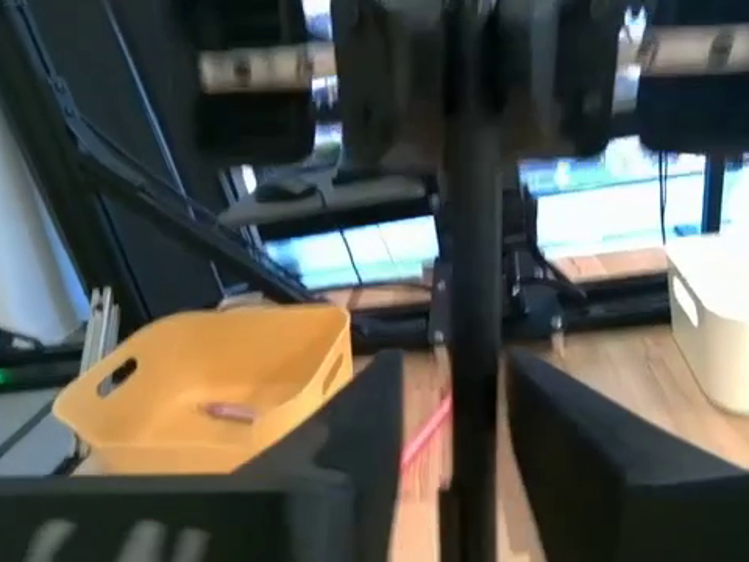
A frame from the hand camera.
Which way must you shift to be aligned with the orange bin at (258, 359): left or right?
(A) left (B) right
(A)
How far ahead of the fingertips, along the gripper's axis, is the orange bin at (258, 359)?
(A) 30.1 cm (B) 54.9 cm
(A)
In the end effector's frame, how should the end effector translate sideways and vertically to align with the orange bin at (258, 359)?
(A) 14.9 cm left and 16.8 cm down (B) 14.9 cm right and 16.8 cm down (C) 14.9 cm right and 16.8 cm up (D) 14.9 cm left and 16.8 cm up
(A)
